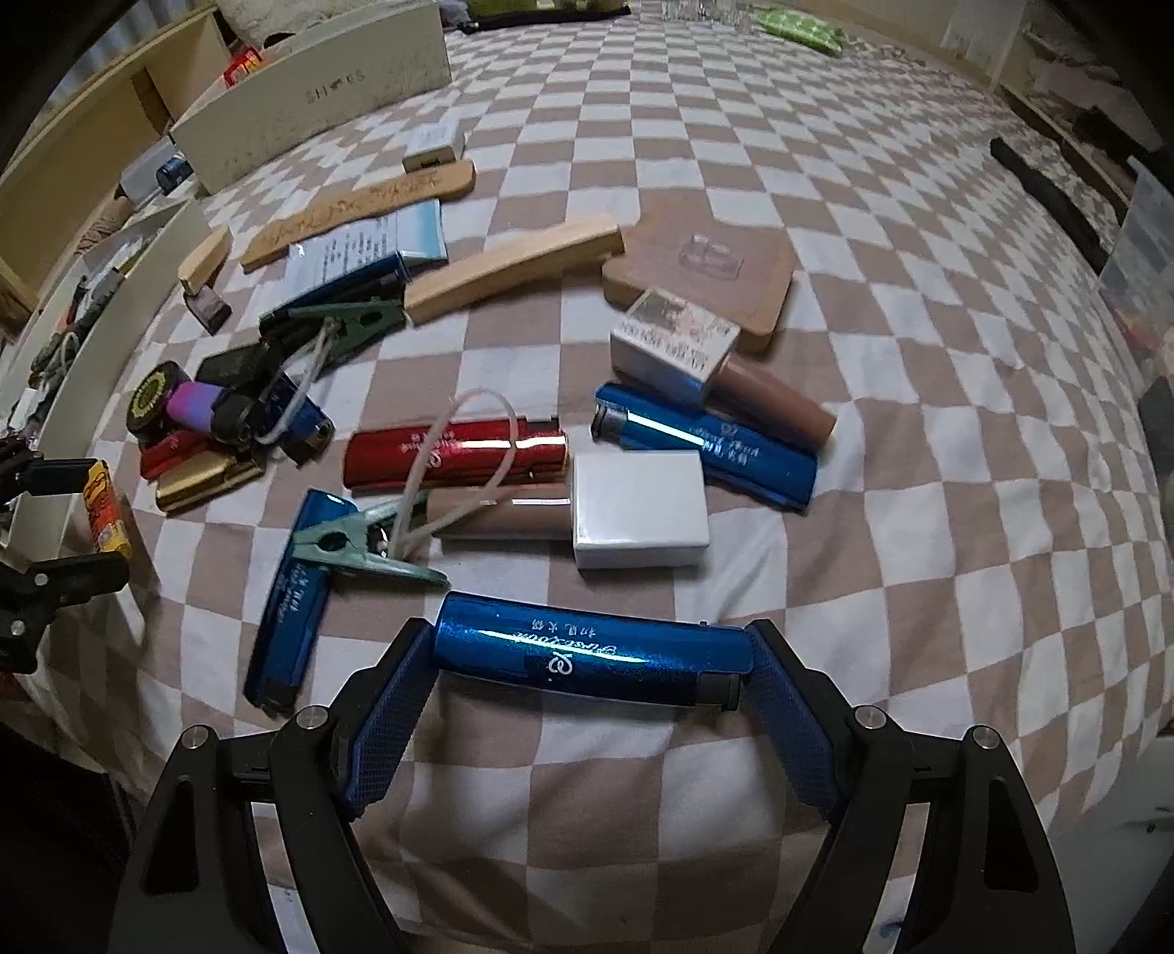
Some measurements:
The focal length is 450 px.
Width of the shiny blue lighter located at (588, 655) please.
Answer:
Best guess: 2.1 cm.
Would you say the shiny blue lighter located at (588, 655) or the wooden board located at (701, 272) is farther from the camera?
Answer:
That's the wooden board.
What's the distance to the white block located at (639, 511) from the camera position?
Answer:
Depth: 12.8 cm.
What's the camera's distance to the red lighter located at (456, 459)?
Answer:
Its depth is about 14.5 cm.
